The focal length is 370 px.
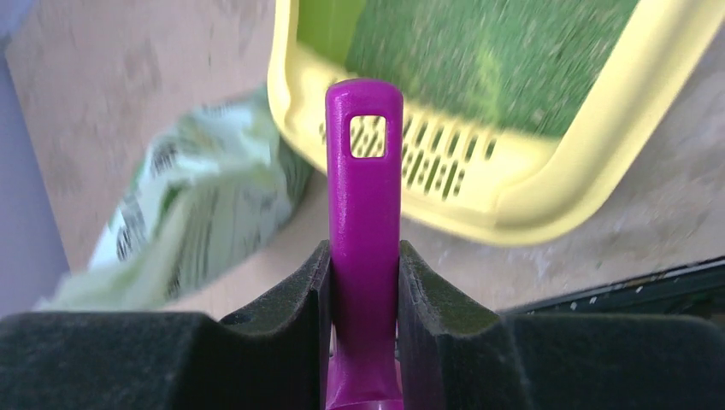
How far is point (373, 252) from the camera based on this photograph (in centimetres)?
11.2

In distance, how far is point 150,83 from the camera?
522 mm

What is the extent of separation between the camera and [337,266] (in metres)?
0.115

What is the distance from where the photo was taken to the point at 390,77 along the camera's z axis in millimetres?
354

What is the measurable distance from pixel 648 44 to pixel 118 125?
650 mm

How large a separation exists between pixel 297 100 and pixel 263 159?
0.053 metres

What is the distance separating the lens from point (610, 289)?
29.2 centimetres

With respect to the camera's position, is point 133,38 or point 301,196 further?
point 133,38

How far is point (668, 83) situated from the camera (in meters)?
0.183

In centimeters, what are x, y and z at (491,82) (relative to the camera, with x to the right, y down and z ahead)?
(10.3, -10.9, 31.4)

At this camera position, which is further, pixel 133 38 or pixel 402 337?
pixel 133 38

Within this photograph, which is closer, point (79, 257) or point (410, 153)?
point (410, 153)

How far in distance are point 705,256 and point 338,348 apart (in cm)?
28.9

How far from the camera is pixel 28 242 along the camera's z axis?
681mm

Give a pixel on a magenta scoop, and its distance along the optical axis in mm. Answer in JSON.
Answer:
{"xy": [363, 196], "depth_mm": 106}

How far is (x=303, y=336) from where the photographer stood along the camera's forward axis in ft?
0.230

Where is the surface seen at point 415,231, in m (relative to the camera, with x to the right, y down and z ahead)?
(0.045, 0.020, 0.362)

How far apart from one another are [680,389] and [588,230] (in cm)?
30.4
